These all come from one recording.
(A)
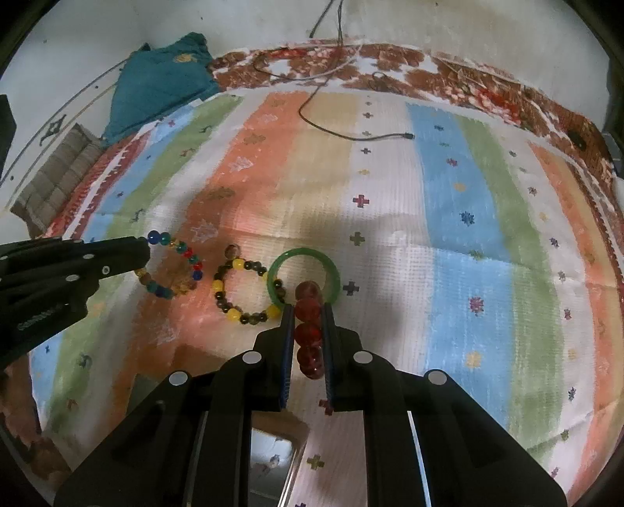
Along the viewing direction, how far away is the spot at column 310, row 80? It's 50.5 cm away.
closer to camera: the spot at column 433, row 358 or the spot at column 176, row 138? The spot at column 433, row 358 is in front.
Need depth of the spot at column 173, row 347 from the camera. About 20.9 cm.
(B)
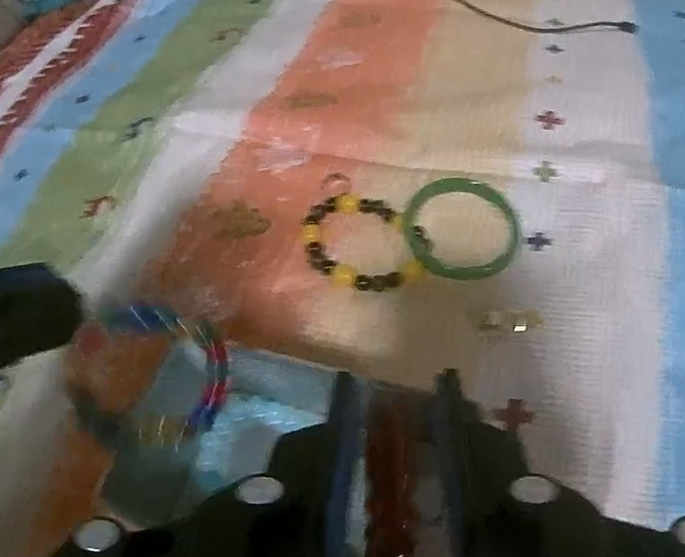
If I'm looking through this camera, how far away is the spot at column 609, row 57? The camera is 40.1 cm from the spot at column 609, row 57.
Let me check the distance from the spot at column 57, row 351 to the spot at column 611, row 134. Estimated: 41.3 cm.
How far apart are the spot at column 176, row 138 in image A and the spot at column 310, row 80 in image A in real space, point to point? About 36.3 cm.
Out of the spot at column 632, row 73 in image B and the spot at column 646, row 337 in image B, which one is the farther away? The spot at column 632, row 73 in image B, I'd say.
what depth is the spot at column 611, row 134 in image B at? Estimated at 34.6 cm.
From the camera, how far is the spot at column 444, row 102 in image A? Depth: 43.4 cm.
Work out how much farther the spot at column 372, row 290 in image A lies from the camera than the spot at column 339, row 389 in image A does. Looks like 16.3 cm.
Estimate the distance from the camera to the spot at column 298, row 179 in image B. 36.9 cm.
